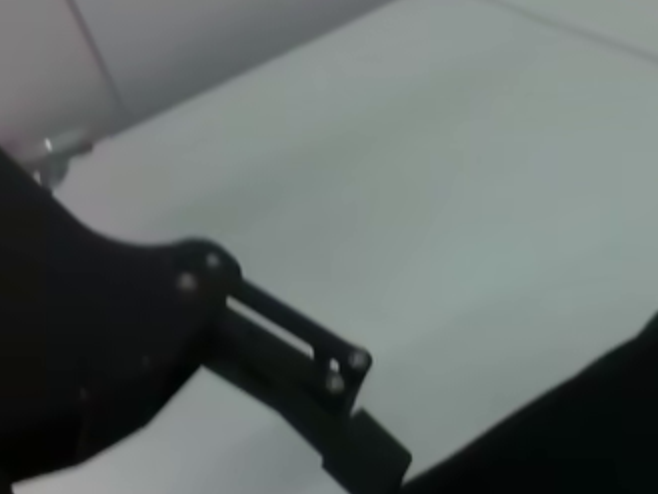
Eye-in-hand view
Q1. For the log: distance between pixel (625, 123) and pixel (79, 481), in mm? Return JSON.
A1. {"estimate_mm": 297}

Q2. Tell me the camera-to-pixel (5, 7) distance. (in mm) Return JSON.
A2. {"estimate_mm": 777}

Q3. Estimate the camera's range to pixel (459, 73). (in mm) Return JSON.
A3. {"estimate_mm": 684}

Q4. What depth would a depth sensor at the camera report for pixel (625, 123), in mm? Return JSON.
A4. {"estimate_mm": 573}

